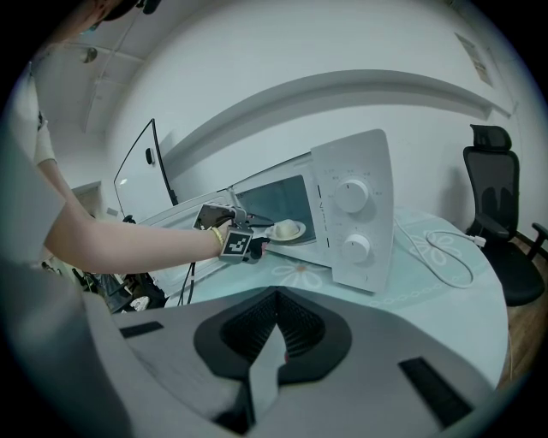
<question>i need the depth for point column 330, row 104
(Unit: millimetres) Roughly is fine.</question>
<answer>Point column 330, row 104 sits about 591 mm away.</answer>
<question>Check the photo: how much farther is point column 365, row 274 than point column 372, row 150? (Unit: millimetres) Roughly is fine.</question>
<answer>That's about 65 mm.</answer>
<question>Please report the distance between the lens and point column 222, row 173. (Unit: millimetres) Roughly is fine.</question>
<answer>Around 906 mm.</answer>
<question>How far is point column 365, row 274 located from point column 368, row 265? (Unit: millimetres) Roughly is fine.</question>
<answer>20 mm</answer>
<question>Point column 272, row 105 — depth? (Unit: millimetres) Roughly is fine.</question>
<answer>Looks like 671 mm.</answer>
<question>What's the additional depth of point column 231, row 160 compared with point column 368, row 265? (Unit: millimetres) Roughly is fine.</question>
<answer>Around 691 mm deeper.</answer>
